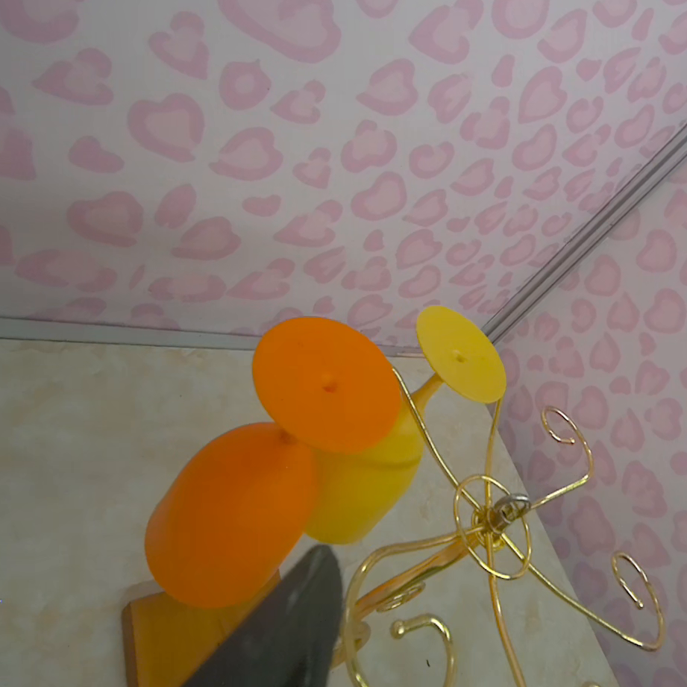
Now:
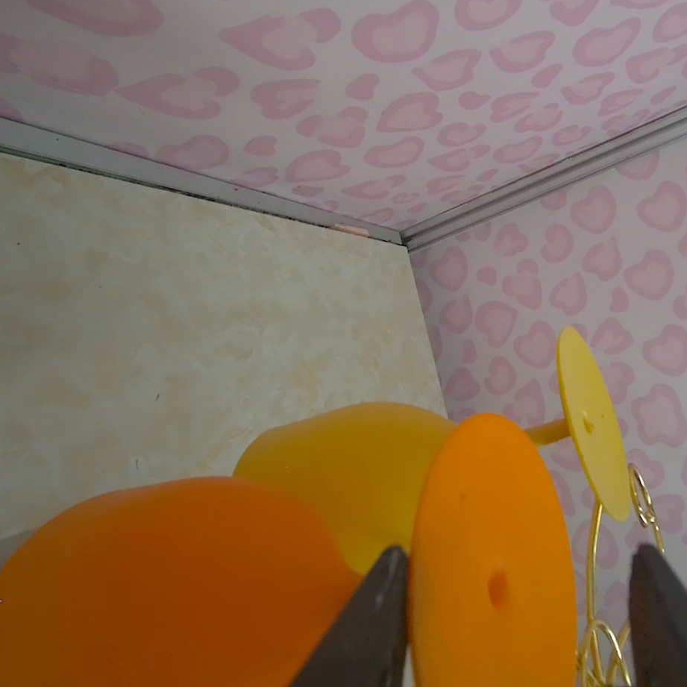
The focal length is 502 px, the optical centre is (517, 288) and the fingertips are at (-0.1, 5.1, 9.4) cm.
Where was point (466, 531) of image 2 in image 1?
[297, 356]
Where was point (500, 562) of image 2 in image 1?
[331, 376]
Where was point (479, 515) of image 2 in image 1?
[309, 354]
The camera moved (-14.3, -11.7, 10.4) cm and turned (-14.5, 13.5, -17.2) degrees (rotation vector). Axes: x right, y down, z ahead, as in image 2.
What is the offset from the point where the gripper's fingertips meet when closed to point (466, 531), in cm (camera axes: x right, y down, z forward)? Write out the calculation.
In image 1: (297, 356)
Lens distortion: small
Corrected for the turn = (297, 356) rotated by (14.5, -13.5, 17.2) degrees = (140, 130)
Parallax in y = 130 − 531 = -401 px
Pixels from centre = 130 − 288 = -158 px
Depth = (focal length × move down − pixels from centre × move ahead) ÷ parallax = (502 × (-11.7) − (-158) × 10.4) ÷ (-401) = (-5873.4 − (-1643.2)) ÷ (-401) = -4230.2 ÷ (-401) = 10.5 cm
Right of the camera ≈ -1.1 cm
Down from the camera ≈ 4.8 cm
Offset = (right, down, depth) − fingertips = (-1.1, 4.8, 10.5) − (-0.1, 5.1, 9.4) = (-1.0, -0.3, 1.1) cm
Would closing now pinch that exact spot? maybe
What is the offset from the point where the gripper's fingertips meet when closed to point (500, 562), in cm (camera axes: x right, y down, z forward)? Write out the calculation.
In image 1: (331, 376)
Lens distortion: small
Corrected for the turn = (331, 376) rotated by (14.5, -13.5, 17.2) degrees = (180, 166)
Parallax in y = 166 − 562 = -396 px
Pixels from centre = 166 − 288 = -122 px
Depth = (focal length × move down − pixels from centre × move ahead) ÷ parallax = (502 × (-11.7) − (-122) × 10.4) ÷ (-396) = (-5873.4 − (-1268.8)) ÷ (-396) = -4604.6 ÷ (-396) = 11.6 cm
Right of the camera ≈ -0.4 cm
Down from the camera ≈ 5.9 cm
Offset = (right, down, depth) − fingertips = (-0.4, 5.9, 11.6) − (-0.1, 5.1, 9.4) = (-0.3, 0.8, 2.2) cm
Would closing now pinch that exact spot? no
